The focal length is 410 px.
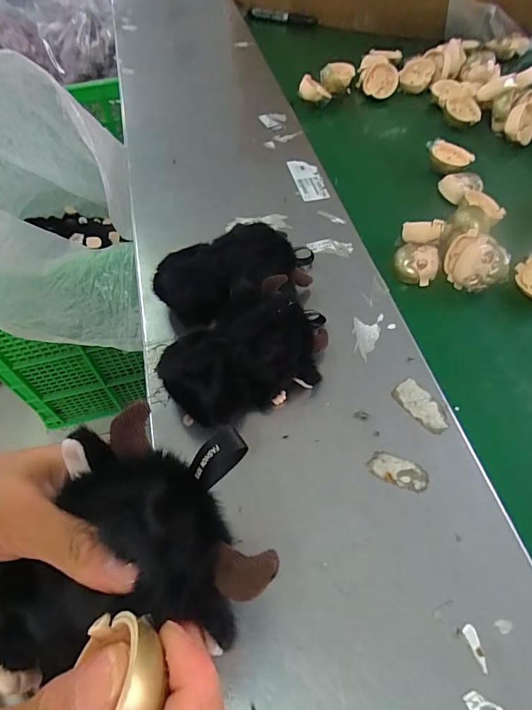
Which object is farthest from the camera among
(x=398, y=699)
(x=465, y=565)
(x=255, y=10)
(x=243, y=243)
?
(x=255, y=10)

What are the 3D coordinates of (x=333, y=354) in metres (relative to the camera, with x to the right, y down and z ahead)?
(0.057, 0.000, 0.360)

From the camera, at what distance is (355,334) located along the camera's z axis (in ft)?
1.240

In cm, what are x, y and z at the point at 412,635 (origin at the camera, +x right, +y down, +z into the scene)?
(8.9, 17.3, 25.3)

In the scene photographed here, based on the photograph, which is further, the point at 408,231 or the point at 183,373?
the point at 408,231

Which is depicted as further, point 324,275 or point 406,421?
point 324,275

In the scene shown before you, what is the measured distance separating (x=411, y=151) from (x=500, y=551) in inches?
21.41

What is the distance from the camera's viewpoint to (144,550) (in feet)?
0.476

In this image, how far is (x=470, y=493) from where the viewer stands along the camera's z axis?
300mm

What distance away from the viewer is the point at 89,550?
0.498ft

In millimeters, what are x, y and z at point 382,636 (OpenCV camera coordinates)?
(70, 173, 252)

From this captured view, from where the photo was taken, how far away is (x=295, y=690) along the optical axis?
234 millimetres

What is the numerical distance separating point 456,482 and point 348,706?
15.9 cm

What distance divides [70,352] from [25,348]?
8.6cm

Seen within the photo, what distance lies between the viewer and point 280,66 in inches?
36.02

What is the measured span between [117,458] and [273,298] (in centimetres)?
20.9

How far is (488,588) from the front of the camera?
269 mm

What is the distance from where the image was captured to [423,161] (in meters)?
0.597

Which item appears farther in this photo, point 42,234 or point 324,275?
point 42,234

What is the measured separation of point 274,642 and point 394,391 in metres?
0.203

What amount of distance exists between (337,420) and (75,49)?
1.324m

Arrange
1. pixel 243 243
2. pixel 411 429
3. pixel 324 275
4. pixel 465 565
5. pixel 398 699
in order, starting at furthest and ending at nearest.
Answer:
1. pixel 324 275
2. pixel 243 243
3. pixel 411 429
4. pixel 465 565
5. pixel 398 699

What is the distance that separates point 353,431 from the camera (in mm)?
326
